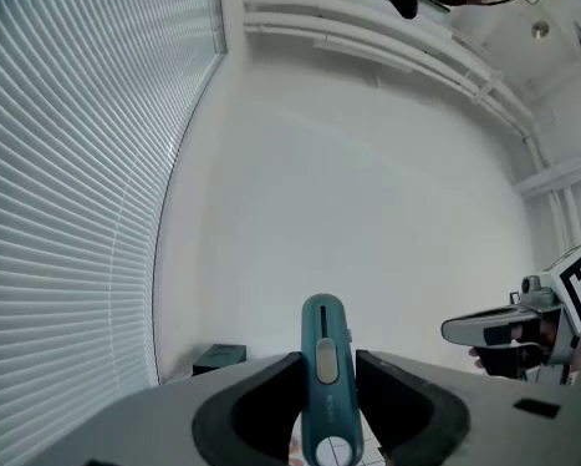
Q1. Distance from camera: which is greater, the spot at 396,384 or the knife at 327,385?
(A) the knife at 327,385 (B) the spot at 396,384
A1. A

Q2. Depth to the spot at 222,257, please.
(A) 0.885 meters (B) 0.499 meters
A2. A

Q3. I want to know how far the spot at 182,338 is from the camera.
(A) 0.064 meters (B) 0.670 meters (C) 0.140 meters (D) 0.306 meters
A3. B

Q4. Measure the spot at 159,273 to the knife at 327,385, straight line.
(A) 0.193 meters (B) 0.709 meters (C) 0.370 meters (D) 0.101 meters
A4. B

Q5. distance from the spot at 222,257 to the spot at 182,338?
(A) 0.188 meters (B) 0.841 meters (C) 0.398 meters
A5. C

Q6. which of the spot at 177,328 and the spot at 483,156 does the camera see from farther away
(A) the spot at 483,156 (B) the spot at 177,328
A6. A

